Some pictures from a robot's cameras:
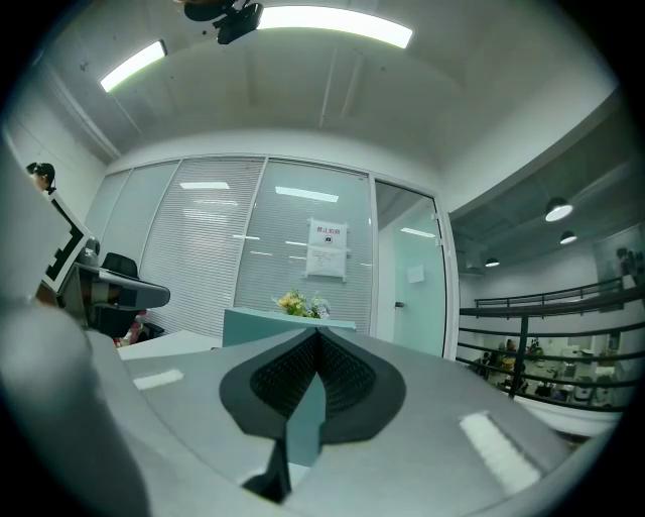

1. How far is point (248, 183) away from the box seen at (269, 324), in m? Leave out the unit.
1.41
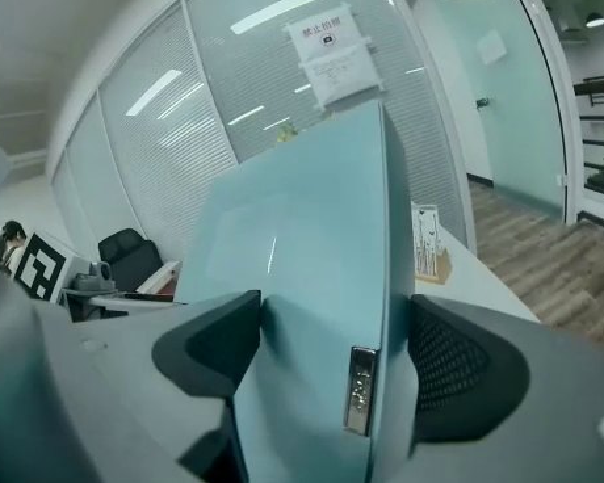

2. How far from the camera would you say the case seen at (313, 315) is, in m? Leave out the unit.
0.08
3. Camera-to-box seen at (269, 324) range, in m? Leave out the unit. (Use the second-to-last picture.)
0.23
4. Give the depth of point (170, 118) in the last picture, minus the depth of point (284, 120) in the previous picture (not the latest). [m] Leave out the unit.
-0.52
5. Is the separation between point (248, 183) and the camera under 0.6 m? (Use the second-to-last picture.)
No
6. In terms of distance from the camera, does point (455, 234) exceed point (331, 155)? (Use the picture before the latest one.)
Yes
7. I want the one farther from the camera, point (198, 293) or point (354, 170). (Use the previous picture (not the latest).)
point (354, 170)
